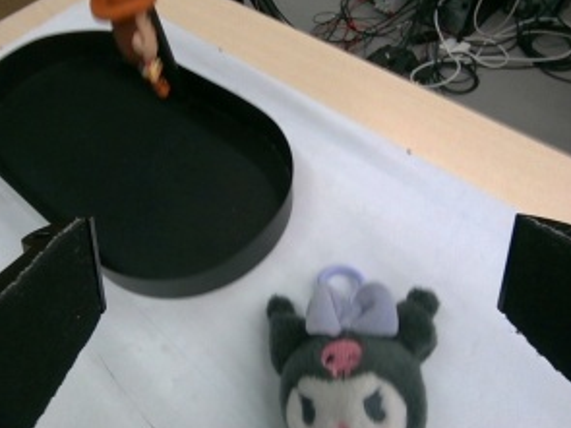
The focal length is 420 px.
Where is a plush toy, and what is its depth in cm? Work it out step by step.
Position in the image: (347, 355)
Endpoints: (271, 356), (428, 356)
Span in the image = 428 - 271 = 157 px
Physical span ~ 7.5 cm
Distance = focal length * physical span / span in the image = 420 * 7.5 / 157 = 20.1 cm
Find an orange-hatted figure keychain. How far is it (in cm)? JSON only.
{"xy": [130, 22], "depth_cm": 22.9}
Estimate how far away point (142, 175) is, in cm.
31.1
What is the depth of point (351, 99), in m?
0.364
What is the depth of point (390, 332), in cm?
19.0
